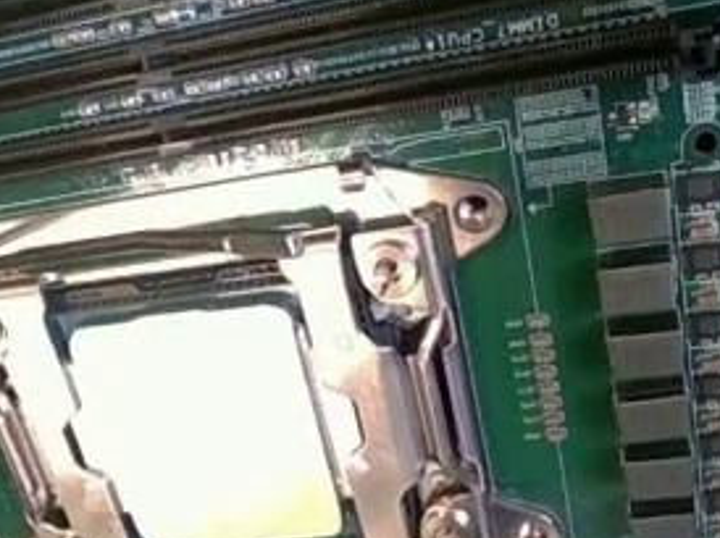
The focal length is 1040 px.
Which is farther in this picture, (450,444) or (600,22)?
(450,444)

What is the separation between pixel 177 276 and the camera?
0.159m

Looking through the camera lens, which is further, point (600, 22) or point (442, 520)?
point (442, 520)

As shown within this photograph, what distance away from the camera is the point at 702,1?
13.3 cm

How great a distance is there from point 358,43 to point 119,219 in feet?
0.152

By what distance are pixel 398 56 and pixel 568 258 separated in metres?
0.037

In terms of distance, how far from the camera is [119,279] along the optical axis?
0.161 m

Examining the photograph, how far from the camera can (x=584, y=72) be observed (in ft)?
0.439

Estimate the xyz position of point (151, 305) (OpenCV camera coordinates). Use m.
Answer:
(-0.032, 0.006, 0.161)

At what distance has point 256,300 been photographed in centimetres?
15.6

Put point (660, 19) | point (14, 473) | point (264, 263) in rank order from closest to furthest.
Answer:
point (660, 19), point (264, 263), point (14, 473)

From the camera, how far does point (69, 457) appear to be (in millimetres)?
173

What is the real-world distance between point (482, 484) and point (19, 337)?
0.255 ft

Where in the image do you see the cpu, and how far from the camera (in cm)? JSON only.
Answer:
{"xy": [201, 429], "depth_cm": 16.4}

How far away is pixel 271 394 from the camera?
160 mm

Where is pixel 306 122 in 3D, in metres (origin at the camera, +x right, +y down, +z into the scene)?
(-0.007, -0.020, 0.149)

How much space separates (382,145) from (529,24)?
0.026 metres

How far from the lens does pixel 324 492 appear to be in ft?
0.538
